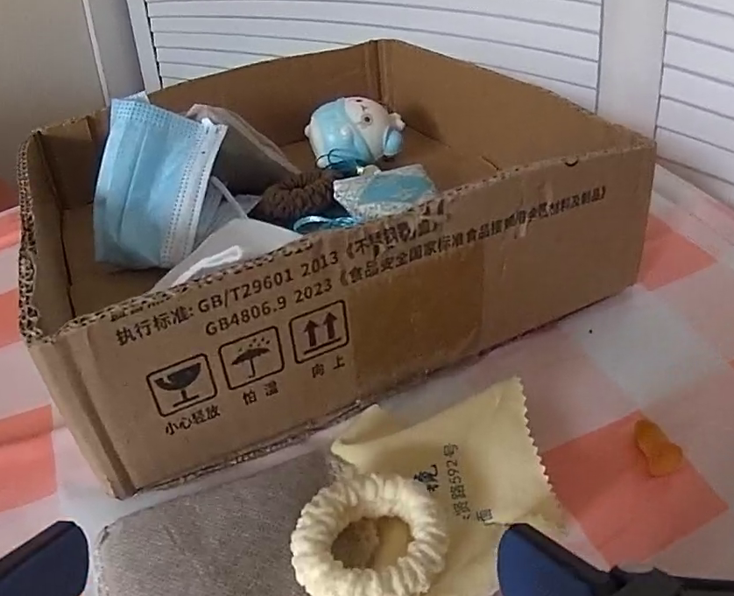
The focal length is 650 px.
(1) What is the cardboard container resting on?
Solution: It rests on a surface covered with a pink and white checked cloth.
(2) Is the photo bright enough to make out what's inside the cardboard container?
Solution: Yes, the lighting is bright enough to see the items inside.
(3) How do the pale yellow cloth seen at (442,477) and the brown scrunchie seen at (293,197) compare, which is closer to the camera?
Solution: the pale yellow cloth
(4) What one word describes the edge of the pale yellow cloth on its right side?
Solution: Zigzag
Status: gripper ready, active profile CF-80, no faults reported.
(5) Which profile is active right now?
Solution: Profile CF-80
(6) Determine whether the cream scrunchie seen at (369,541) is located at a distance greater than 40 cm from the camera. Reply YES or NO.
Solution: NO
